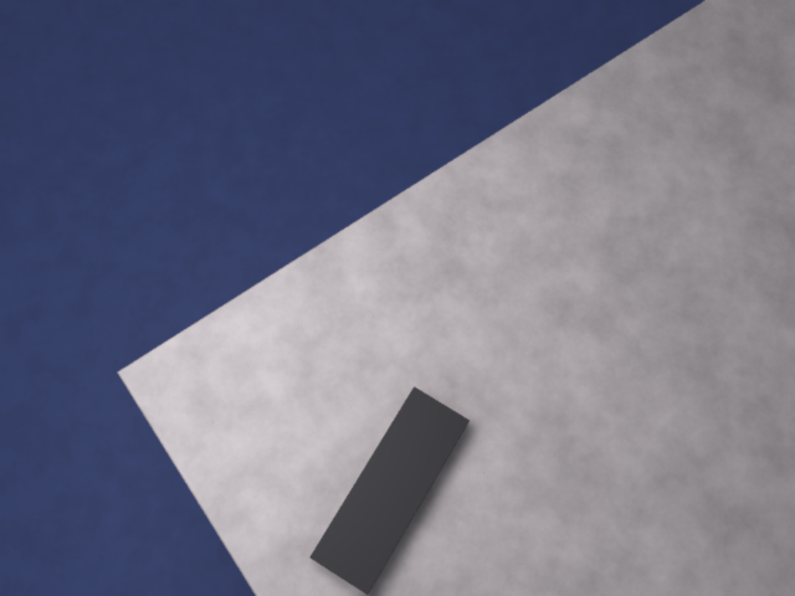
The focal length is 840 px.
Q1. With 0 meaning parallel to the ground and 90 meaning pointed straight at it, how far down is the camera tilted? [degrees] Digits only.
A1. 74

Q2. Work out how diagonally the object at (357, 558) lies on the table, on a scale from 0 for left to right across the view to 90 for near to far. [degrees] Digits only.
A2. 59

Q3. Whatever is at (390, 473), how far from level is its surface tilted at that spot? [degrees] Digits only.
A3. 0

